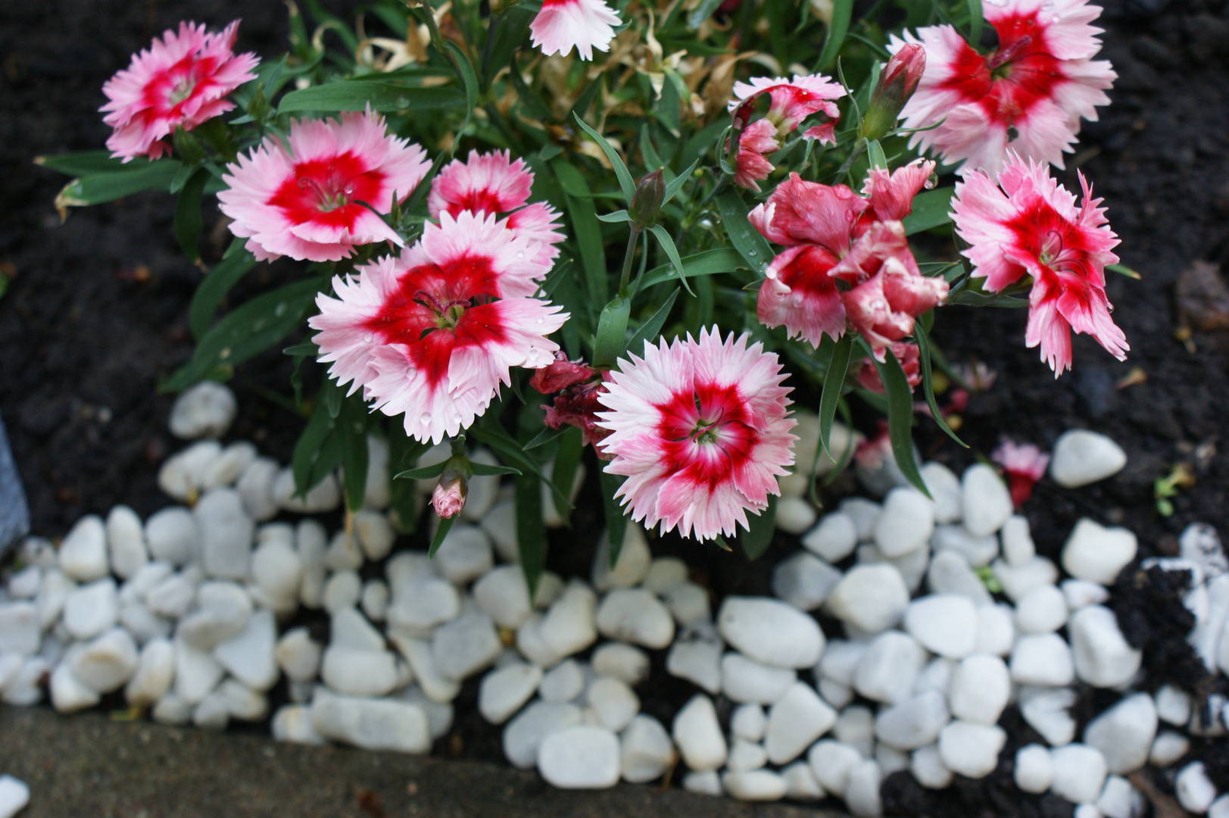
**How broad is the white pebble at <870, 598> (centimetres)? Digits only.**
1.6

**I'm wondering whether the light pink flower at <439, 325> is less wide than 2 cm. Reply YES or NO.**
NO.

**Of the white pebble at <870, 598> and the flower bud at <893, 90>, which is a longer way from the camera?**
white pebble

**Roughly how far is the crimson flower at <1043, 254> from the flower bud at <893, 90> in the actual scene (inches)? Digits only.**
1.3

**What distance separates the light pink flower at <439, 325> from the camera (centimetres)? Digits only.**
17.5

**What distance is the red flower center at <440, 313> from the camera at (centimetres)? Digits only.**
17.4

